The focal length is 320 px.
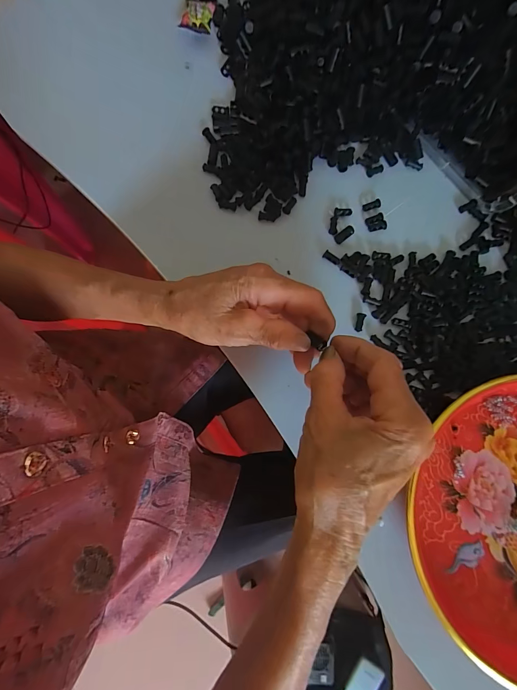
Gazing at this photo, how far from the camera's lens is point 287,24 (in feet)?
0.976

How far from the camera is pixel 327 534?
165 millimetres

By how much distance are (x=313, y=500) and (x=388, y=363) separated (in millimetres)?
89

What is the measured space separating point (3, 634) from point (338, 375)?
0.728 ft

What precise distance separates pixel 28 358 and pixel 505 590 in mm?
399

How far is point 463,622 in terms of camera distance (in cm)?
24.3

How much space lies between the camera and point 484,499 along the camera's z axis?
26.2 centimetres

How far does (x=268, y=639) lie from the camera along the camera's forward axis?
0.177m

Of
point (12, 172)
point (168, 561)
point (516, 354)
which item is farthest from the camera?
point (12, 172)

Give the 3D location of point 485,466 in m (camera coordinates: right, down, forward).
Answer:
(0.189, 0.101, 0.267)

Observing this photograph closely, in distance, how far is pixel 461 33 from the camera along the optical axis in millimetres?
274

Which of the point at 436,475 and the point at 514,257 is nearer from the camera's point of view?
the point at 436,475

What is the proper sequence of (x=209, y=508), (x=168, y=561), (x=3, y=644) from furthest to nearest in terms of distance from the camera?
1. (x=209, y=508)
2. (x=168, y=561)
3. (x=3, y=644)

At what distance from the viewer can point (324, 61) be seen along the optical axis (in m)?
0.297

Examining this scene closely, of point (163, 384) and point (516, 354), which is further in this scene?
point (163, 384)

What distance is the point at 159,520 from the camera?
374mm

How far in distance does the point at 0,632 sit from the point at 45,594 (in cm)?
2.4

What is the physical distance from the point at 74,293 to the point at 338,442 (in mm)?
241

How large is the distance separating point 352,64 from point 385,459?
1.126ft

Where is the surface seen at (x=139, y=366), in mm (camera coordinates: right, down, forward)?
(-152, 27, 411)

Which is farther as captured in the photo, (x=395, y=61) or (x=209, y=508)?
(x=209, y=508)

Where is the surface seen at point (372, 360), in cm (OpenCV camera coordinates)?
(7.1, 1.0, 20.1)

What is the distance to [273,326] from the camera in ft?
0.730
